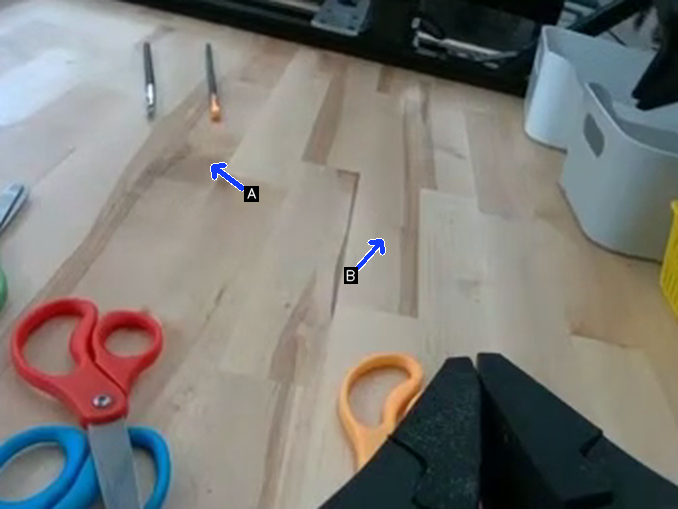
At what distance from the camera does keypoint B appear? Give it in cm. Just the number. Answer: 38.6
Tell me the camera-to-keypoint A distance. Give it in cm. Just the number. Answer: 43.2
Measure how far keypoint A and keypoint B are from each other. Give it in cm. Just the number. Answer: 12.6
